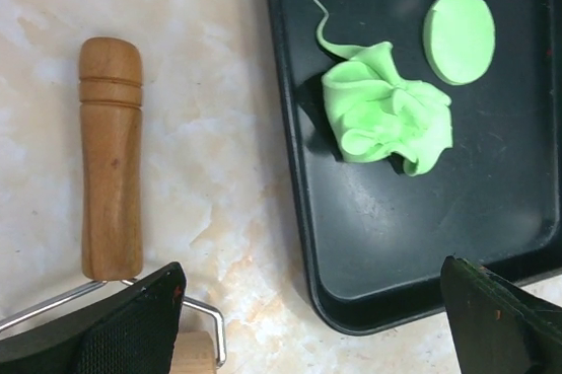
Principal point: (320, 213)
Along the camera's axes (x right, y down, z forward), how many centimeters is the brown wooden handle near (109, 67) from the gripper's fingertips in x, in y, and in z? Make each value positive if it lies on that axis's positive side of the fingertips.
(-9.8, -8.7, 5.2)
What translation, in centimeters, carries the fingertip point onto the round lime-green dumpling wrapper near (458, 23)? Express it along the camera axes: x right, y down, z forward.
(9.2, -14.7, 14.3)
